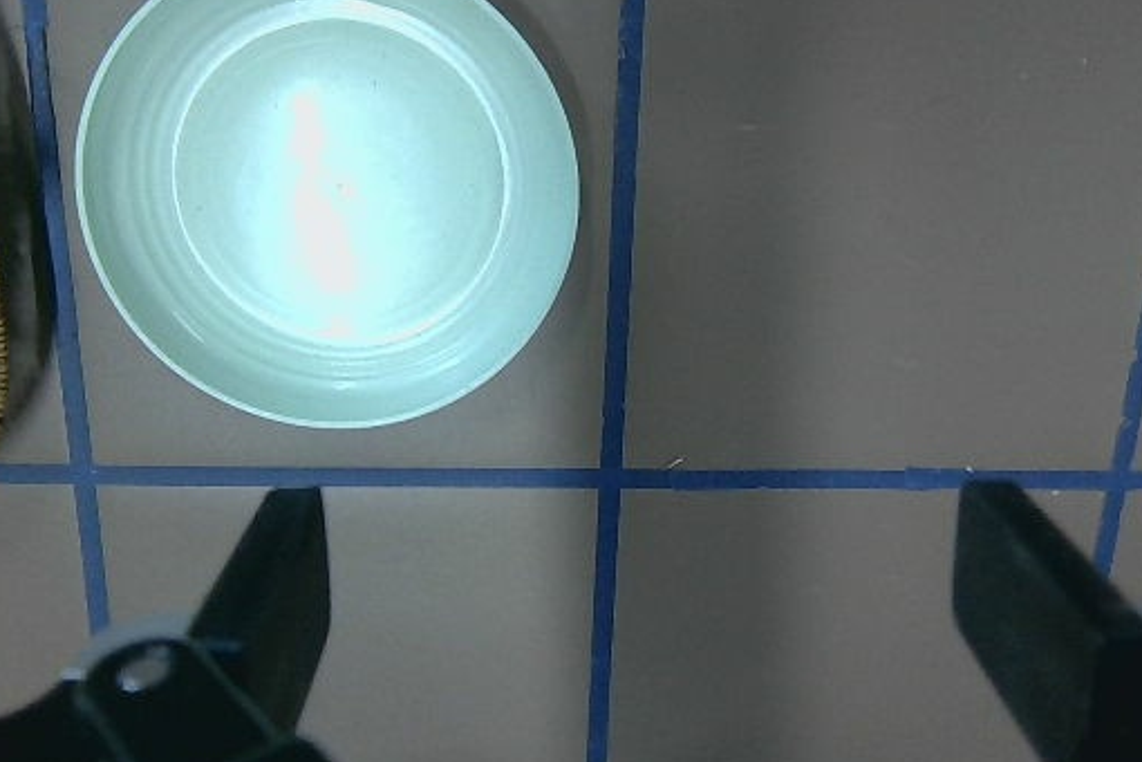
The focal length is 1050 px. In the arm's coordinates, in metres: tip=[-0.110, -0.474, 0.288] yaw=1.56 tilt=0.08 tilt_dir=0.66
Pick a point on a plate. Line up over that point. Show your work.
Plate: pixel (325, 155)
Where the gripper would land: (575, 172)
Gap right in the image ≈ -0.101 m
Gap up in the image ≈ 0.007 m
Image right, in the arm's axes = (cos(yaw), sin(yaw)) = (cos(1.56), sin(1.56)) = (0.011, 1.000)
Image up, in the arm's axes = (-sin(yaw), cos(yaw)) = (-1.000, 0.011)
Move = gap right × image right + gap up × image up = -0.101 × (0.011, 1.000) + 0.007 × (-1.000, 0.011) = (-0.008, -0.101) m
New position = tip + move = (-0.110, -0.474) + (-0.008, -0.101) = (-0.118, -0.575) m
Length of the move = √((-0.008)² + (-0.101)²) = 0.101 m
Already lined up (within 0.02 m)? 0.101 ≥ 0.02, so no
